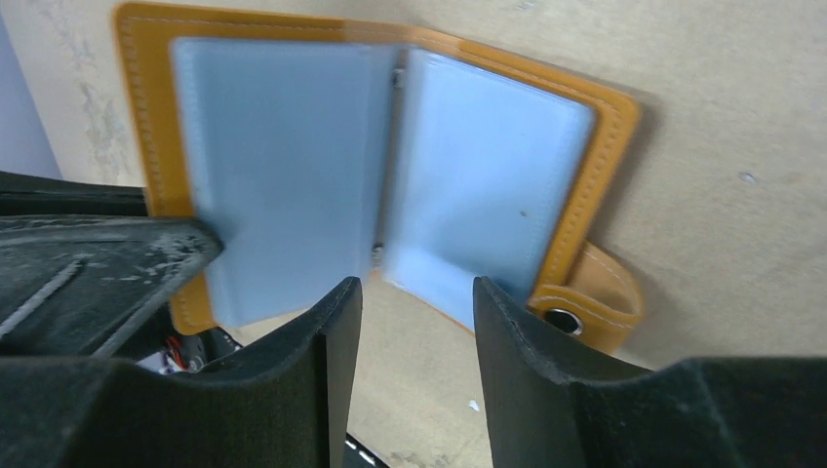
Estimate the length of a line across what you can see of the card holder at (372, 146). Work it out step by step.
True size ≈ 12.6 cm
Edge pixels: (144, 167), (607, 186)
Apparent size = √((607 - 144)² + (186 - 167)²) = 463 px
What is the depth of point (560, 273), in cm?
13.0
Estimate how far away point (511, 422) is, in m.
0.088
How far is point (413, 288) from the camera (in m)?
0.168
